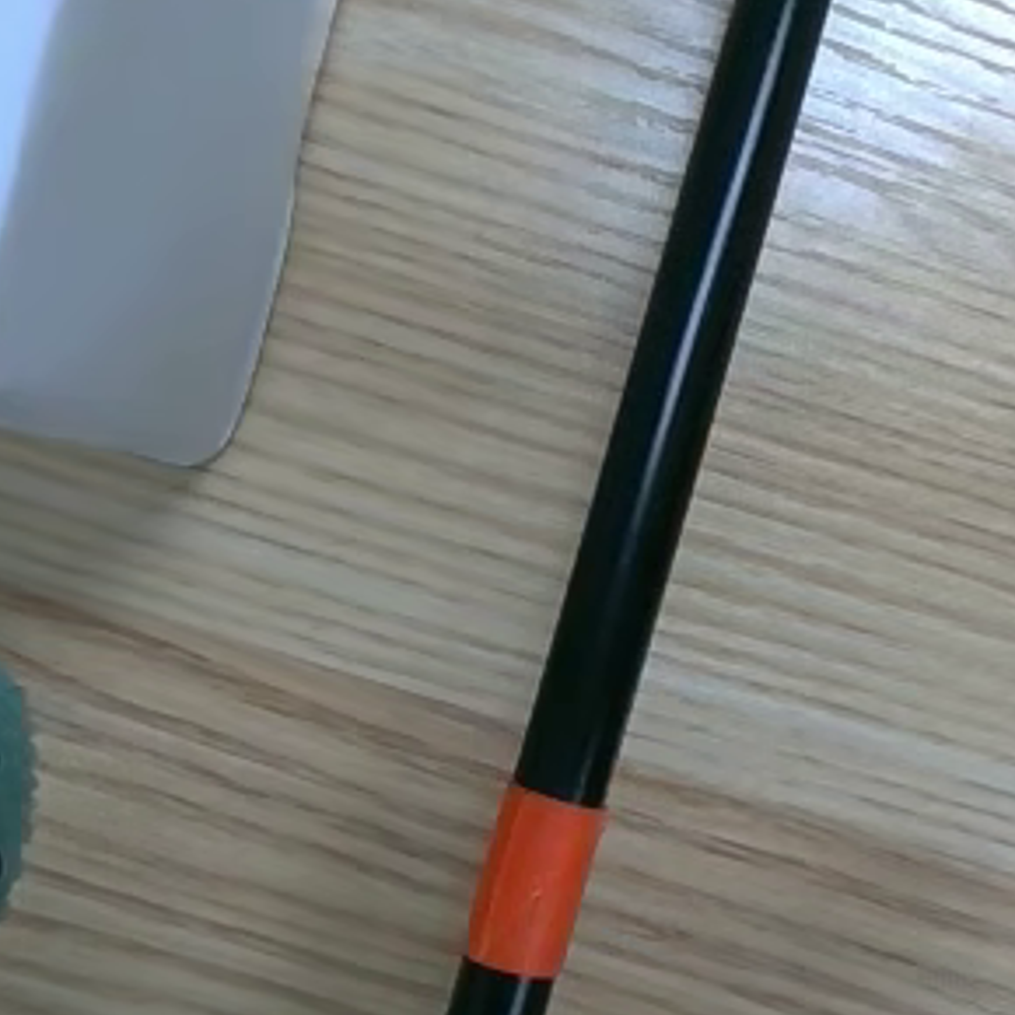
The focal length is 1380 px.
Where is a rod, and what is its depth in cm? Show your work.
Position in the image: (558, 799)
Edge pixels: (548, 663), (636, 687)
Apparent size = sqrt((636 - 548)^2 + (687 - 663)^2) = 91 px
True size: about 1.1 cm
Distance from the camera = focal length * true size / apparent size = 1380 * 1.1 / 91 = 16.7 cm
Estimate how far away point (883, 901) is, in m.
0.193
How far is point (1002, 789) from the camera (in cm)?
19.3
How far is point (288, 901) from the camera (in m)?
0.186
